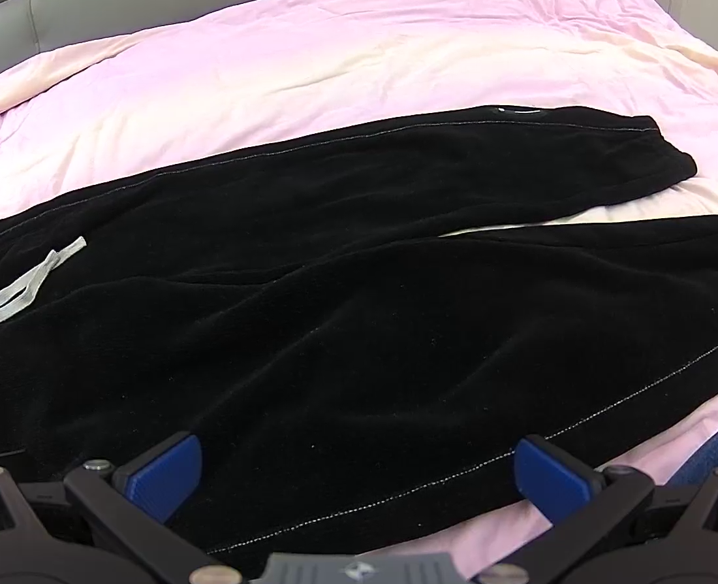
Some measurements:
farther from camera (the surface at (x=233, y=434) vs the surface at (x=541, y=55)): the surface at (x=541, y=55)
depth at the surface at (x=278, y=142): 576 millimeters
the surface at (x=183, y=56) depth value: 834 millimeters
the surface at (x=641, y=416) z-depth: 297 millimeters
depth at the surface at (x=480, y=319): 363 millimeters
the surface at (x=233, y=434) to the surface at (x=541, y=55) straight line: 718 millimeters
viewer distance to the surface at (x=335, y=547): 265 millimeters
